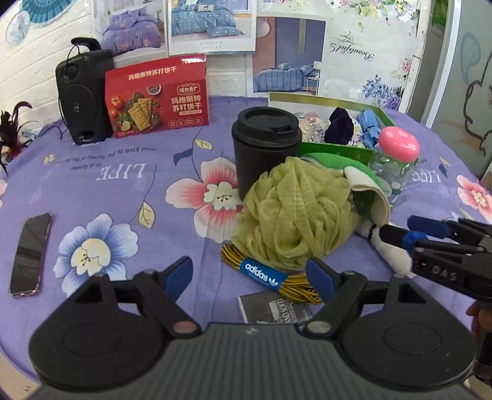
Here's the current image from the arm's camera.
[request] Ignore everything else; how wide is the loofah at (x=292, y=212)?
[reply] 112 millimetres
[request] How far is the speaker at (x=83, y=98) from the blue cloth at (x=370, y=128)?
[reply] 640 millimetres
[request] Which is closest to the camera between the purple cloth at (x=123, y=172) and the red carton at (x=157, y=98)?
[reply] The purple cloth
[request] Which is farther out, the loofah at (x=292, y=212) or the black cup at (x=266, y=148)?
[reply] The black cup
